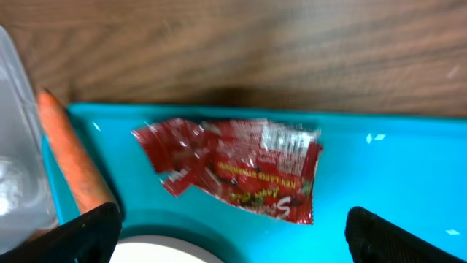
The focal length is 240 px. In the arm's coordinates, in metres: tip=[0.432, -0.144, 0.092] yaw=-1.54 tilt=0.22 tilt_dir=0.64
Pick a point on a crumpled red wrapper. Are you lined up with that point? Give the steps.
Crumpled red wrapper: pixel (233, 168)
Spot straight below the gripper: (247, 151)
Offset right in the picture ~ -0.009 m
Offset up in the picture ~ -0.014 m
Picture right, in the arm's axes = (cos(yaw), sin(yaw)) = (cos(-1.54), sin(-1.54)) = (0.031, -1.000)
Picture up, in the arm's axes = (-sin(yaw), cos(yaw)) = (1.000, 0.031)
Move = offset right * picture right + offset up * picture up = -0.009 * (0.031, -1.000) + (-0.014) * (1.000, 0.031) = (-0.014, 0.009) m
Target = tip + move = (0.432, -0.144) + (-0.014, 0.009) = (0.418, -0.135) m
Distance to move = sqrt((-0.014)**2 + 0.009**2) = 0.017 m
Lined up (within 0.02 m)? 0.017 < 0.02, so yes
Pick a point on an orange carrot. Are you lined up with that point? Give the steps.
Orange carrot: pixel (69, 164)
Spot straight below the gripper: (247, 151)
Offset right in the picture ~ -0.136 m
Offset up in the picture ~ -0.016 m
Picture right, in the arm's axes = (cos(yaw), sin(yaw)) = (cos(-1.54), sin(-1.54)) = (0.031, -1.000)
Picture up, in the arm's axes = (-sin(yaw), cos(yaw)) = (1.000, 0.031)
Move = offset right * picture right + offset up * picture up = -0.136 * (0.031, -1.000) + (-0.016) * (1.000, 0.031) = (-0.020, 0.136) m
Target = tip + move = (0.432, -0.144) + (-0.020, 0.136) = (0.412, -0.008) m
Distance to move = sqrt((-0.020)**2 + 0.136**2) = 0.137 m
Lined up (within 0.02 m)? 0.137 >= 0.02, so no
